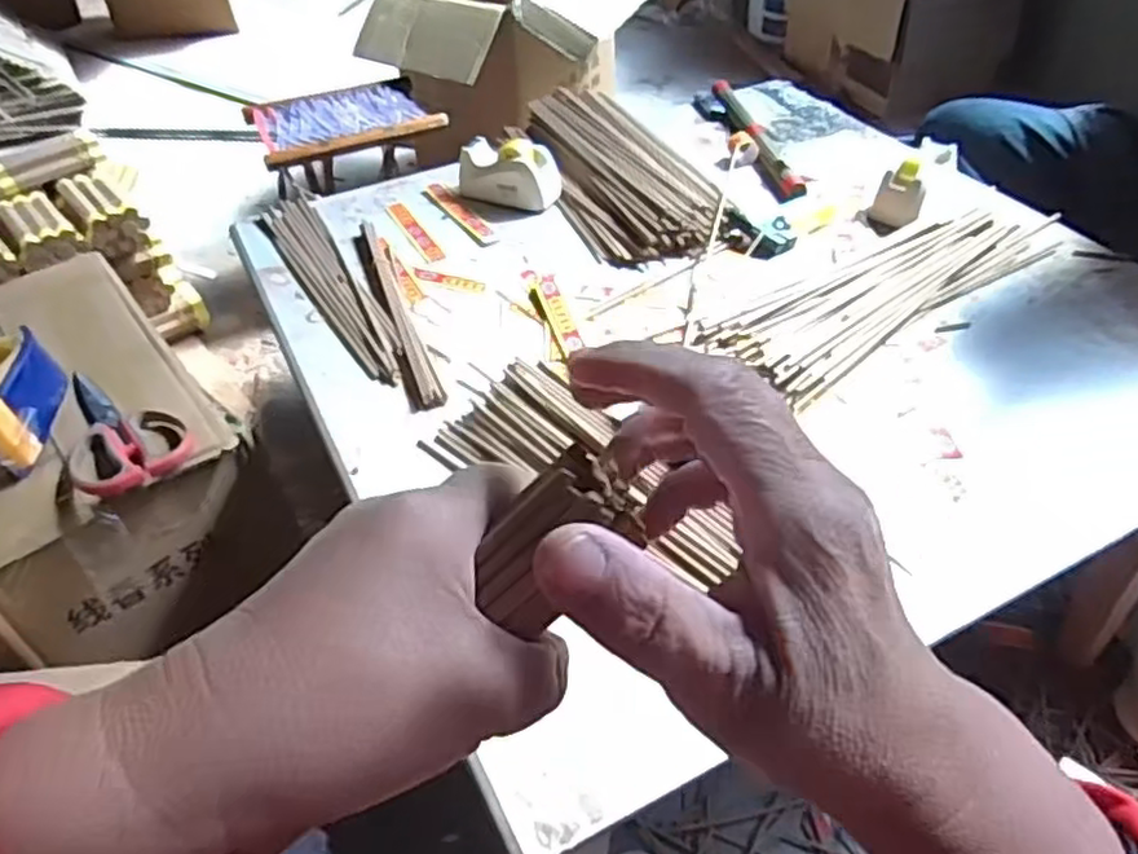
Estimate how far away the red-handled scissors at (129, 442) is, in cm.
75.1
